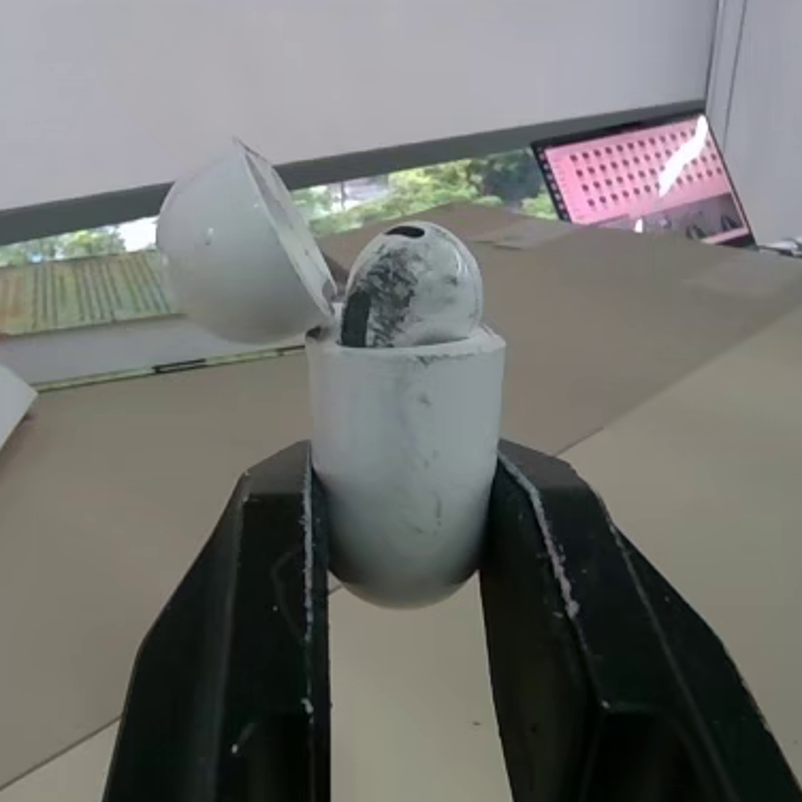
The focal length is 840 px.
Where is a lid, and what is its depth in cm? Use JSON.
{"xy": [248, 267], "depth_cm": 7.3}
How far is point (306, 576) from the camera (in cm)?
6.6
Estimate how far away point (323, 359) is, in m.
0.080
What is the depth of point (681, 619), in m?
0.065
